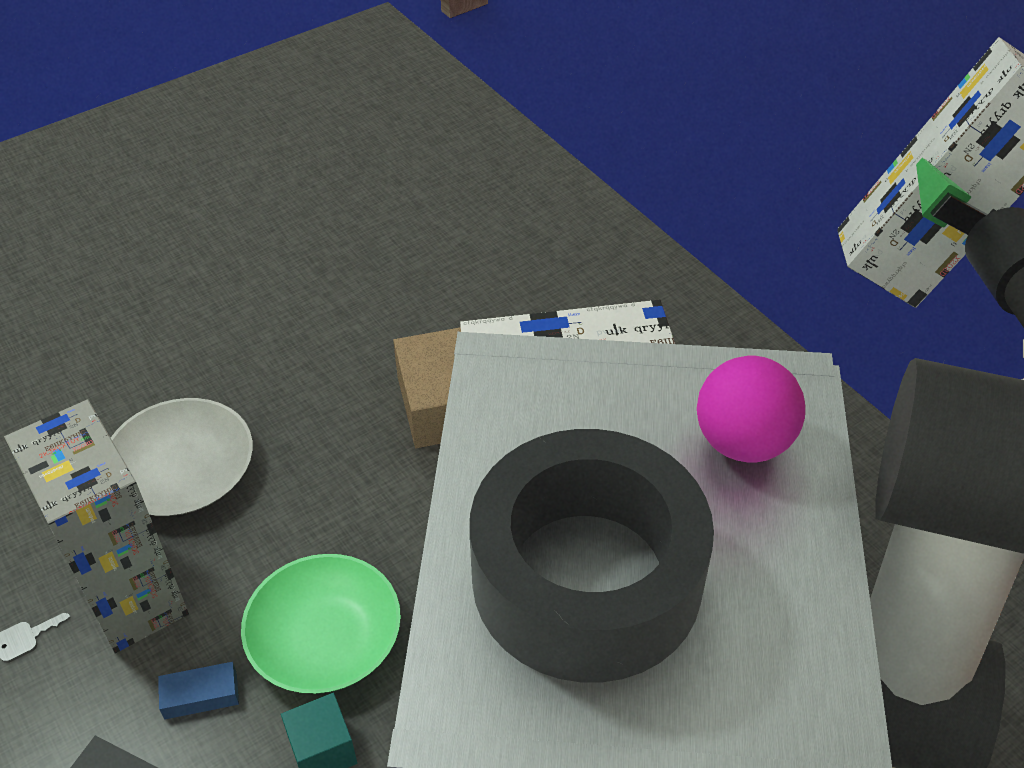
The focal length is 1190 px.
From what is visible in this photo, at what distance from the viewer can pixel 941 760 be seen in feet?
2.29

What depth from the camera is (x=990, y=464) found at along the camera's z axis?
1.927ft

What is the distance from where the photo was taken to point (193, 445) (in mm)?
1047

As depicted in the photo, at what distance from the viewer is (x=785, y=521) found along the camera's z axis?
0.62 m

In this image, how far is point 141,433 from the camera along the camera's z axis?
41.10 inches

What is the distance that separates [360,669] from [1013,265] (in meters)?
0.56

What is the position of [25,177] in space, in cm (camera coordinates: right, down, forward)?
(-53.5, -22.7, 130.6)

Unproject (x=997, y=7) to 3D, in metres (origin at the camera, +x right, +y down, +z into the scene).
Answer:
(1.263, -0.979, 3.087)

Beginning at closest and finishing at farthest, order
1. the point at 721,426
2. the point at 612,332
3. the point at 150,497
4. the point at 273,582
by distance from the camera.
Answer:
the point at 721,426 < the point at 612,332 < the point at 273,582 < the point at 150,497

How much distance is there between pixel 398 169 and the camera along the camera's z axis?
1.31m

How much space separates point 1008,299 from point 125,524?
64.9 centimetres

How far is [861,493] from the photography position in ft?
3.33

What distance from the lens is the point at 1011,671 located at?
0.90 meters

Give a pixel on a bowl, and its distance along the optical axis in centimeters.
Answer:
[184,453], 104.2 centimeters

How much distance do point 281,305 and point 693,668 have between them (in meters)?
0.72

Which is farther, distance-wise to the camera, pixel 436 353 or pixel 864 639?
pixel 436 353

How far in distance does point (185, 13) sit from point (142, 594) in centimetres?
253.6

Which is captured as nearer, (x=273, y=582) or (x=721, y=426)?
(x=721, y=426)
